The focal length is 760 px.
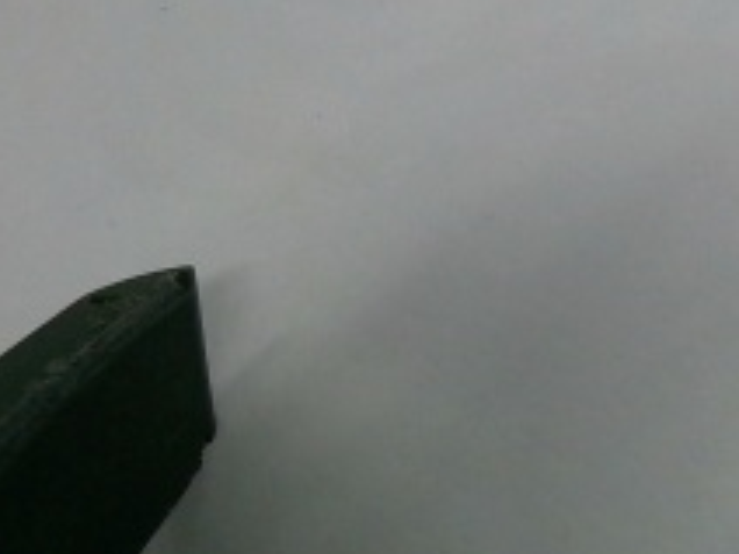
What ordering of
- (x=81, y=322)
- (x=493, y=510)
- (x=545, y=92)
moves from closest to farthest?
1. (x=81, y=322)
2. (x=493, y=510)
3. (x=545, y=92)

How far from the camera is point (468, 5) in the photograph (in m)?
0.13

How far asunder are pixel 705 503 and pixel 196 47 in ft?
0.36

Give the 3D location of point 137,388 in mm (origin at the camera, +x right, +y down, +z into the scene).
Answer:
(-21, 10, 76)

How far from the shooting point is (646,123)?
0.377 feet

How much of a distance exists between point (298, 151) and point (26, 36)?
5.6 centimetres

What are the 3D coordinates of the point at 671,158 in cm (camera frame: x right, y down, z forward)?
(4.7, -1.9, 11.2)

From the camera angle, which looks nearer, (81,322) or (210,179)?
(81,322)

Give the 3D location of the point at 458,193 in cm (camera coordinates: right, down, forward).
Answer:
(1.4, -1.3, 11.6)

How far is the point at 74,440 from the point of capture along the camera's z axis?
0.218 feet

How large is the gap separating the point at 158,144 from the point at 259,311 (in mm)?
35

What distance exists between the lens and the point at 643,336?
10.2cm

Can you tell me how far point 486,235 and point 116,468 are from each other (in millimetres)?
60

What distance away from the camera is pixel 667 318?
0.10 meters

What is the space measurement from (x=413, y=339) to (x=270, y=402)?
0.02m

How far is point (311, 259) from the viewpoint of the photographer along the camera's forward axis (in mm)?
116

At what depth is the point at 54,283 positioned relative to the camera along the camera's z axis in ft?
0.40

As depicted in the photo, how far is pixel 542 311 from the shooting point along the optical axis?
4.18 inches

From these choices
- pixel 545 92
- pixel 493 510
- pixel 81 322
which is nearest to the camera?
pixel 81 322

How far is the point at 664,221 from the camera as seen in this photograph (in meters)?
0.11

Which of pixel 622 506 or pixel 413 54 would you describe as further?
pixel 413 54
